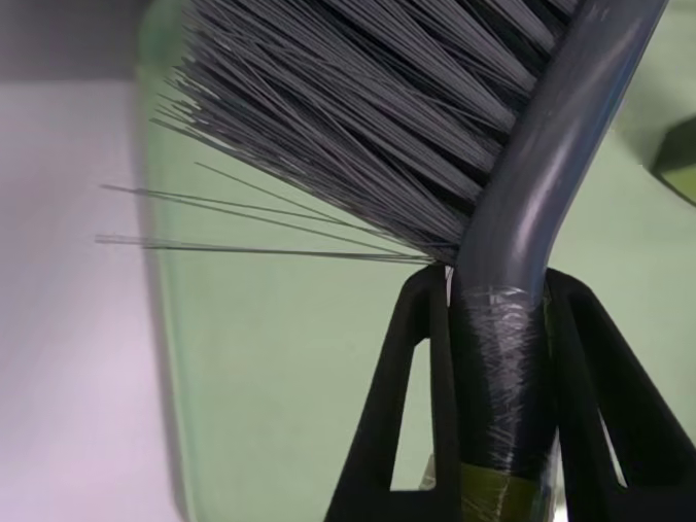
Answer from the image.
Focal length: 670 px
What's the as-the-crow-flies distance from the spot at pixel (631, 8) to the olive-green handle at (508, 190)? 0.034 metres.
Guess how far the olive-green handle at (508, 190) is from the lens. 0.103 metres.
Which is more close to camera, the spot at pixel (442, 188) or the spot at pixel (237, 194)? The spot at pixel (442, 188).
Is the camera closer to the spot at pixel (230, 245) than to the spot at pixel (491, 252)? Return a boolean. False
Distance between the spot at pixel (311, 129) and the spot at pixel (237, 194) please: 0.215 metres.
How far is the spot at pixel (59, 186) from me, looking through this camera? 0.310 metres.
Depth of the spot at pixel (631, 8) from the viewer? 0.099 metres.
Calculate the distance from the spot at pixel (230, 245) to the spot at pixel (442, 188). 0.218 metres.
